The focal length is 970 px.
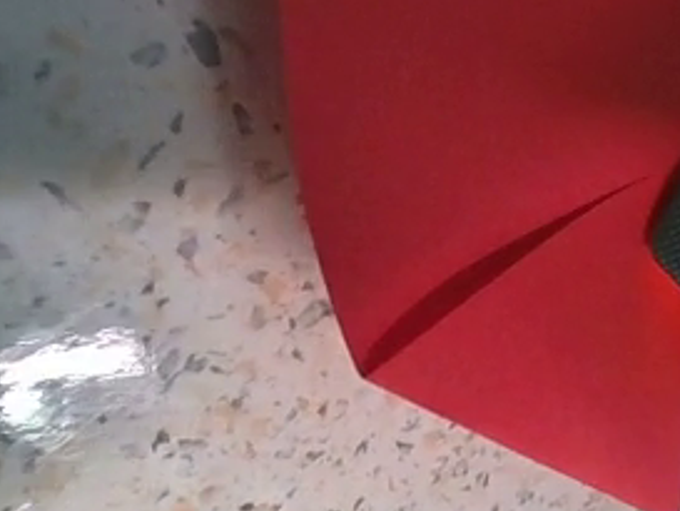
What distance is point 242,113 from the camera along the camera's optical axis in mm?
104

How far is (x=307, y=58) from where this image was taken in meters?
0.10

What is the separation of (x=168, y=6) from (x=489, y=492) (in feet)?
0.35

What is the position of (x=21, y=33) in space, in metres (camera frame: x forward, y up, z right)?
(0.087, 0.019, -0.027)

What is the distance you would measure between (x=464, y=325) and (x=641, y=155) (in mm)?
40

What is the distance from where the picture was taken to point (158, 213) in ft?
0.34

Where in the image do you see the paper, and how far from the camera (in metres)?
[524, 90], 0.124 metres

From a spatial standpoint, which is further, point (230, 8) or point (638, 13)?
point (638, 13)

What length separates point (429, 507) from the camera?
0.515ft

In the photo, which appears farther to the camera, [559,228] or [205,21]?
[559,228]

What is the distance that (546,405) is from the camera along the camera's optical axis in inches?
6.12

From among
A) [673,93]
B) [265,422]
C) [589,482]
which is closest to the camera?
[265,422]

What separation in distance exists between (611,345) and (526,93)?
5.8cm

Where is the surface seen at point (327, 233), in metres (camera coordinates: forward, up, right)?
(0.112, 0.002, -0.001)

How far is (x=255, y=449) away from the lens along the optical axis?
0.412ft

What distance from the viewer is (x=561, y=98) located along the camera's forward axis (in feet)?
0.42

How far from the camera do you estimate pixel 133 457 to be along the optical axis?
0.372 ft

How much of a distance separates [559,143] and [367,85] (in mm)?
36
